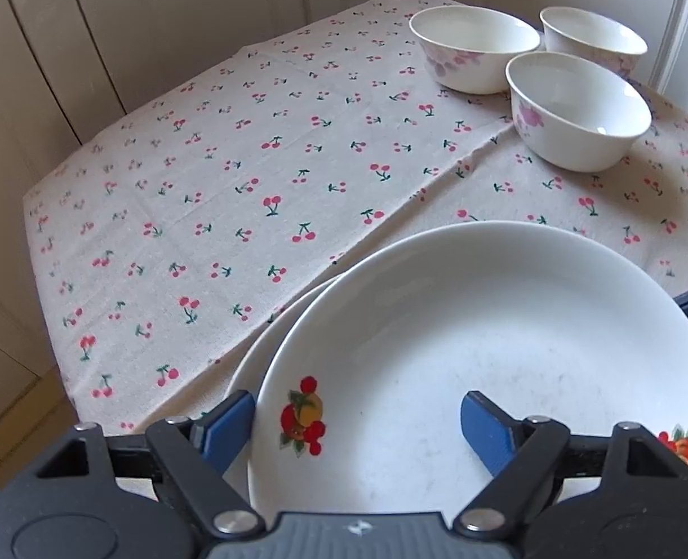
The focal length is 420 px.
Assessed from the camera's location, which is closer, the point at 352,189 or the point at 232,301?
the point at 232,301

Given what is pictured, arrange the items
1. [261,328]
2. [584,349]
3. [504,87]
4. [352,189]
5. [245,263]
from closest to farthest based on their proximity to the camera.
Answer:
[584,349]
[261,328]
[245,263]
[352,189]
[504,87]

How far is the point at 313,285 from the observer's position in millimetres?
230

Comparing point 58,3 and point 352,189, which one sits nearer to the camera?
point 352,189

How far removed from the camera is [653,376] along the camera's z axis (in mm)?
131

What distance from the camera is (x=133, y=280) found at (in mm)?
248

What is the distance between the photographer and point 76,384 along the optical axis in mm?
211

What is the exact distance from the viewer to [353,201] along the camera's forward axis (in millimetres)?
264

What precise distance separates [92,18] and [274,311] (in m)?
0.547

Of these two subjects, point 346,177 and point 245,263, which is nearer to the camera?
point 245,263

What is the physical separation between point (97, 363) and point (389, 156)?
233mm

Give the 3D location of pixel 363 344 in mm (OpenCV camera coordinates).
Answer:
(7, 24, 157)

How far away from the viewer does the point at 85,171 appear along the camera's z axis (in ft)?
1.054

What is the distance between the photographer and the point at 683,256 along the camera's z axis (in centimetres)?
21.2

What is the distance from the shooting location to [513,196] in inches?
9.88

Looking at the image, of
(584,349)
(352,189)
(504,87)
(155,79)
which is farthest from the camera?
(155,79)

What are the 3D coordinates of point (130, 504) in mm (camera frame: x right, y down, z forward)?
(-37, 37, 57)

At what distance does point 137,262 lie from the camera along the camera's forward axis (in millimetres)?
255

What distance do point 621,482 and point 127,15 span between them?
697 mm

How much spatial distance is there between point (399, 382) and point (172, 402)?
122mm

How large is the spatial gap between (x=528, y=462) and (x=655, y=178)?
296 mm

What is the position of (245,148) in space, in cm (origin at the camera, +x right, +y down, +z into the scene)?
(-7.6, -10.1, 30.6)

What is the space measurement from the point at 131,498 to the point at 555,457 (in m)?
0.084
